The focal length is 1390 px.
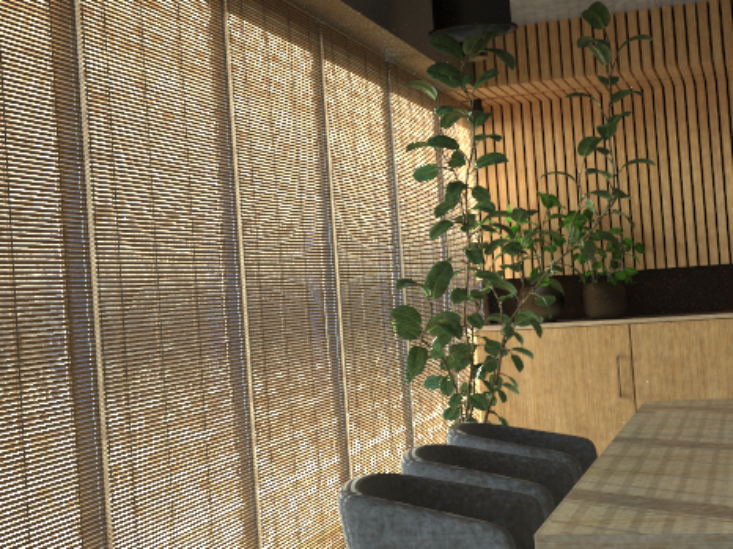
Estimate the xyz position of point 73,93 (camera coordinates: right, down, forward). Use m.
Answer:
(-0.98, -0.60, 4.59)

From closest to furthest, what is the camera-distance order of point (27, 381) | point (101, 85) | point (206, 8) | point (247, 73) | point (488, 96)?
point (27, 381), point (101, 85), point (206, 8), point (247, 73), point (488, 96)

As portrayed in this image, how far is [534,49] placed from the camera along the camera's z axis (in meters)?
10.4

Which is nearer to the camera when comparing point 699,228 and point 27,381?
point 27,381

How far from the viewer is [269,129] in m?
6.54

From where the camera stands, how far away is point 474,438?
6380mm

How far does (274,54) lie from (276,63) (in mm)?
46

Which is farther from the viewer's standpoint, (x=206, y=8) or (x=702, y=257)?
(x=702, y=257)

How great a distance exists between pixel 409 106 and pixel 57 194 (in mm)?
5214

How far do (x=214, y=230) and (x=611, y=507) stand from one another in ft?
7.58

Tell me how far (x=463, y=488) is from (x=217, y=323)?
1.27 m

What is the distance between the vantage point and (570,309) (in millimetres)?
11637

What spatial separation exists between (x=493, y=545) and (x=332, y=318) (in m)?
2.97

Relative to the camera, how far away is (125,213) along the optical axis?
194 inches

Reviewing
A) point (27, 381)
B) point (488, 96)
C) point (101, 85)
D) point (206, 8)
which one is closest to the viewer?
point (27, 381)

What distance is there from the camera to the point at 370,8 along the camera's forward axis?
299 inches

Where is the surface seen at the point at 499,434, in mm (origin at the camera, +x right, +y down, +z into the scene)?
(641, 781, 6891)

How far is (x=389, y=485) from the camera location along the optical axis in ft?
16.8

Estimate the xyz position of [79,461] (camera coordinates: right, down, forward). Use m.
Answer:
(-0.93, 0.60, 4.45)

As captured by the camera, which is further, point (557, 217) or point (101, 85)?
point (557, 217)

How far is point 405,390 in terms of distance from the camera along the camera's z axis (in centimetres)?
889

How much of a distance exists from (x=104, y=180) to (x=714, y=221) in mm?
7321

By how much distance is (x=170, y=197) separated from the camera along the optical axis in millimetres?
5334
